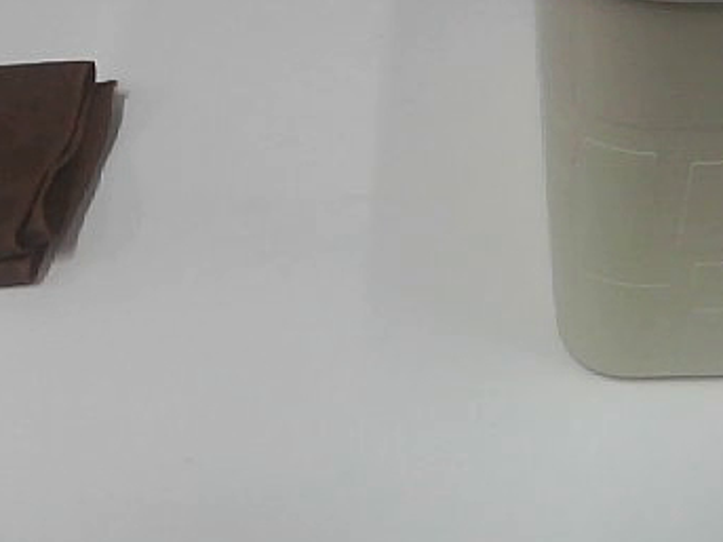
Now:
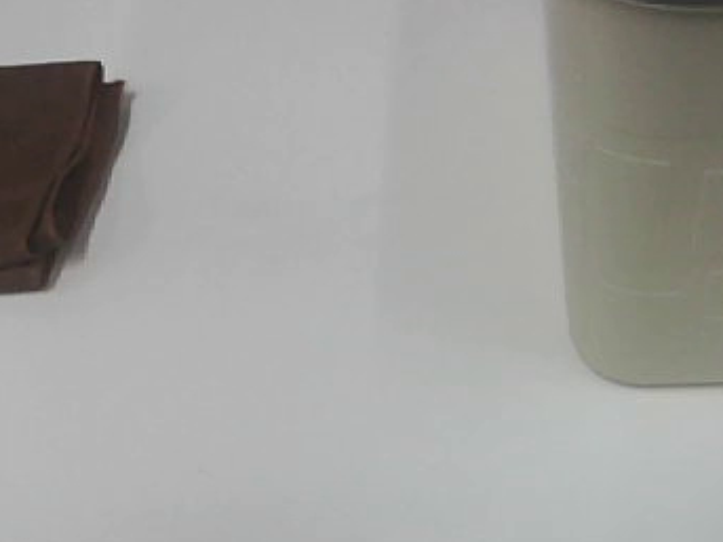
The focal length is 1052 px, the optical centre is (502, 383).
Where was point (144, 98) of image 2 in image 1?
[136, 97]
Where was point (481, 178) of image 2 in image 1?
[471, 176]
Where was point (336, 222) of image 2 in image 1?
[327, 219]
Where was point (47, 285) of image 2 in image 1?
[35, 280]
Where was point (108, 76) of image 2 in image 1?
[101, 76]
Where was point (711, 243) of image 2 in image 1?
[699, 235]
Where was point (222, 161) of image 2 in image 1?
[213, 159]
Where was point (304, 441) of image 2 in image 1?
[295, 434]
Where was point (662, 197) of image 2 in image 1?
[651, 188]
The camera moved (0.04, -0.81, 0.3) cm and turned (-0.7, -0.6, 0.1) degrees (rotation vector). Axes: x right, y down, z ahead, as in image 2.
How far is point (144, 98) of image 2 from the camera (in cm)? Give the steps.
Match in image 1: (136, 97)
Lens distortion: small
With the camera's turn undone = (136, 97) rotated by (0.7, 0.6, -0.1) degrees = (147, 85)
Parallax in y = 85 - 98 = -13 px
Pixels from centre = 85 - 383 = -298 px
Depth = (focal length * move down - pixels from centre * move ahead) / parallax = (1052 * (-0.81) - (-298) * 0.3) / (-13) = (-852.12 - (-89.4)) / (-13) = -762.72 / (-13) = 58.7 cm
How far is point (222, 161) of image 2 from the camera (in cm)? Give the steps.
Match in image 1: (213, 159)
Lens distortion: small
With the camera's turn undone = (213, 159) rotated by (0.7, 0.6, -0.1) degrees = (224, 147)
Parallax in y = 147 - 161 = -14 px
Pixels from centre = 147 - 383 = -236 px
Depth = (focal length * move down - pixels from centre * move ahead) / parallax = (1052 * (-0.81) - (-236) * 0.3) / (-14) = (-852.12 - (-70.8)) / (-14) = -781.32 / (-14) = 55.8 cm
